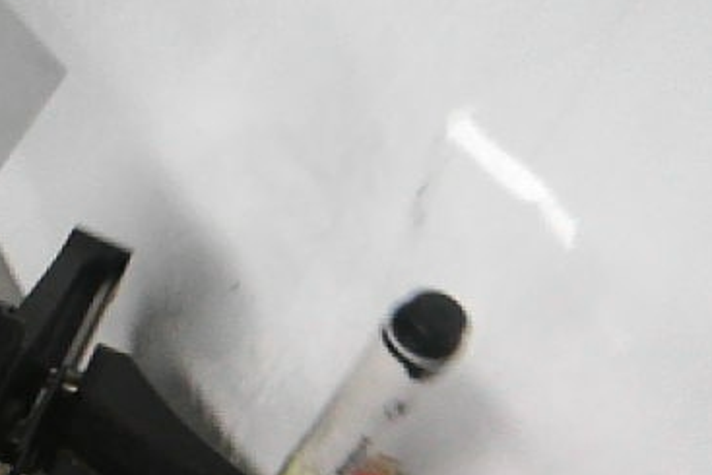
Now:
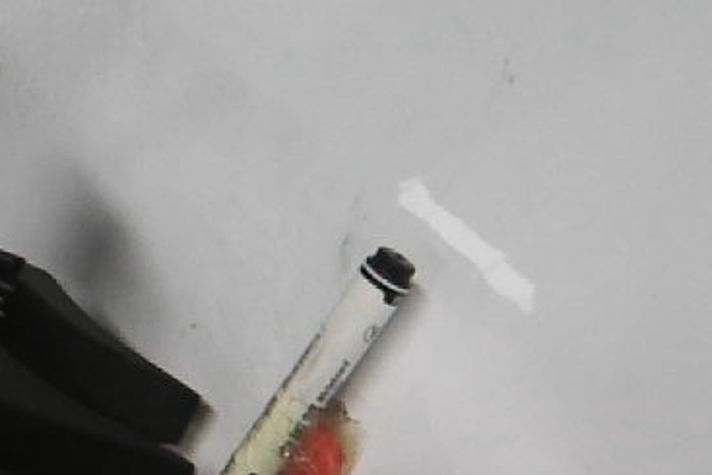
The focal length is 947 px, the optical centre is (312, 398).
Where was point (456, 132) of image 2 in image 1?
[551, 64]
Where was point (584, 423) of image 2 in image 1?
[710, 432]
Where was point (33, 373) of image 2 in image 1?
moved
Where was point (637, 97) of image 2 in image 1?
out of view
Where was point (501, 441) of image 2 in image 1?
[600, 447]
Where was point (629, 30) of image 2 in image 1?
out of view
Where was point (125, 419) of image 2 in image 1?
moved
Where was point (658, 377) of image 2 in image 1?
out of view
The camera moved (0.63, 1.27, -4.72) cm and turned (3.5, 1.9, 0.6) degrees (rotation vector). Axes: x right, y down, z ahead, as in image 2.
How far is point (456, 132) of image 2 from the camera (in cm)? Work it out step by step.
Same point in image 1: (551, 64)
Lens distortion: small
Without the rotation = (551, 64) rotated by (-3.5, -1.9, -0.6) degrees = (510, 128)
Shift in x = 510 − 456 = 54 px
Pixels from centre = 510 − 312 = 198 px
Depth = (focal length × move right − pixels from centre × move ahead) ÷ shift = (947 × 0.63 − 198 × (-4.72)) ÷ 54 = (596.61 − (-934.56)) ÷ 54 = 1531.17 ÷ 54 = 28.4 cm
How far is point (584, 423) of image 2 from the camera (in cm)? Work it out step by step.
Same point in image 1: (710, 432)
Lens distortion: small
Without the rotation = (710, 432) rotated by (-3.5, -1.9, -0.6) degrees = (676, 485)
Shift in x = 676 − 584 = 92 px
Pixels from centre = 676 − 312 = 364 px
Depth = (focal length × move right − pixels from centre × move ahead) ÷ shift = (947 × 0.63 − 364 × (-4.72)) ÷ 92 = (596.61 − (-1718.08)) ÷ 92 = 2314.69 ÷ 92 = 25.2 cm
